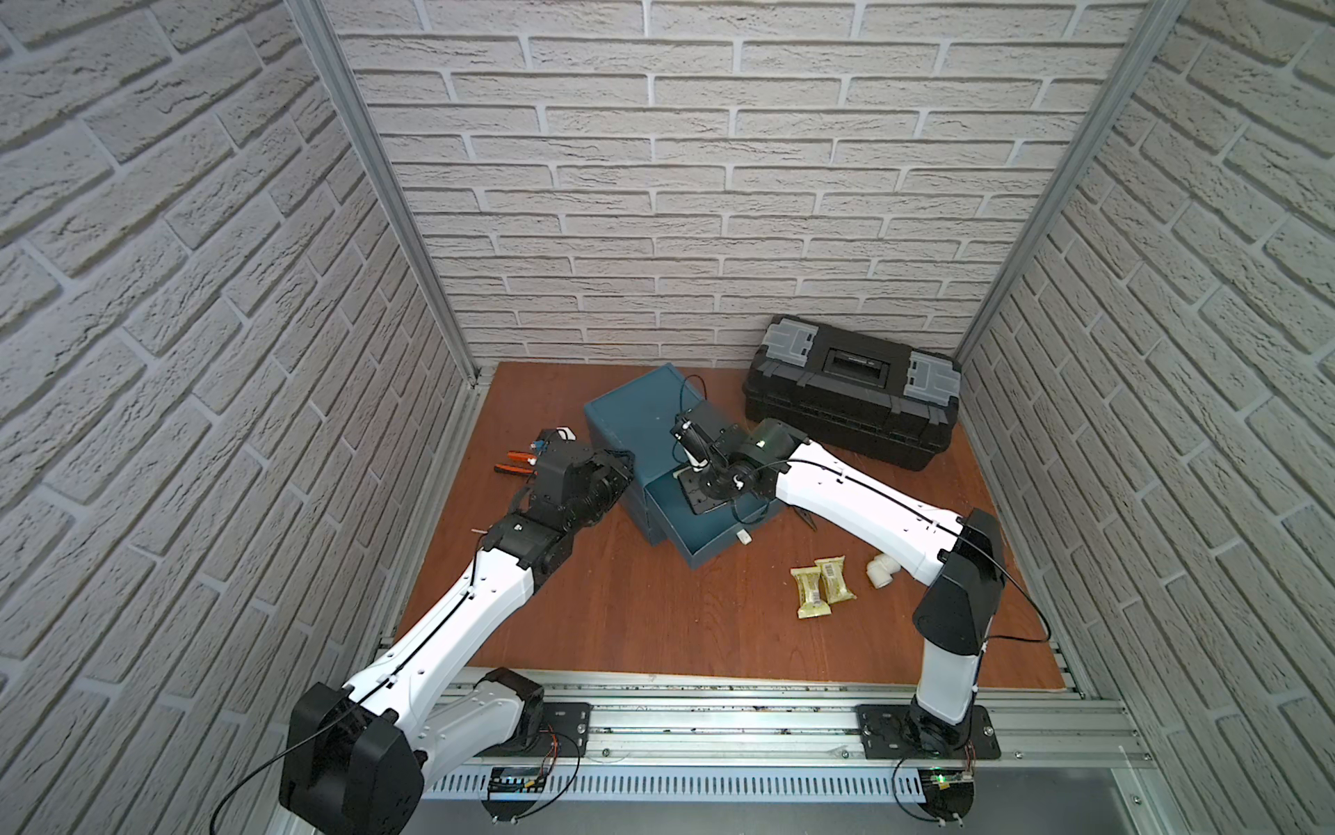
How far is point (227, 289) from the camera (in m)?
0.59
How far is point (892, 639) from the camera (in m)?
0.85
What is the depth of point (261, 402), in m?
0.64
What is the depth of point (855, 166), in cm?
88.6
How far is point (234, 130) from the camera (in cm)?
60.3
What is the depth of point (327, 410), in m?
0.77
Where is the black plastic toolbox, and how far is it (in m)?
(859, 392), 0.970 m
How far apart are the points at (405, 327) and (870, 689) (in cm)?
106.8
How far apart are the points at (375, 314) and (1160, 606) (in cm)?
131.3
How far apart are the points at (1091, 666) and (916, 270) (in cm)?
78.3
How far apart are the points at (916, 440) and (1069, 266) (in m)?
0.40
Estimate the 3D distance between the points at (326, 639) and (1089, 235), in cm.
139.8
